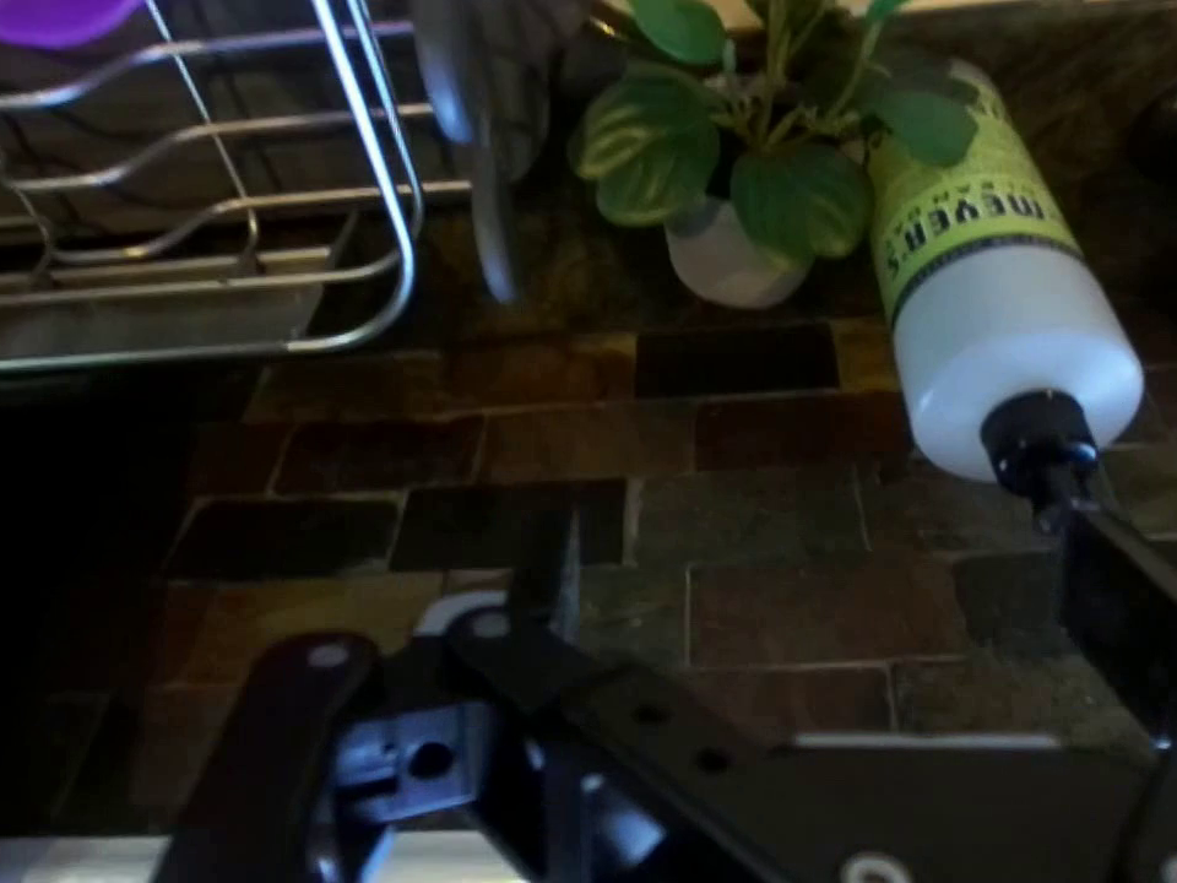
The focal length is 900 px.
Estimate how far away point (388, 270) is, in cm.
32.0
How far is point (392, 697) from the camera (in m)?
0.109
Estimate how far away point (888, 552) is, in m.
0.353
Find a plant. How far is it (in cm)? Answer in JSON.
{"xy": [793, 108], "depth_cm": 33.6}
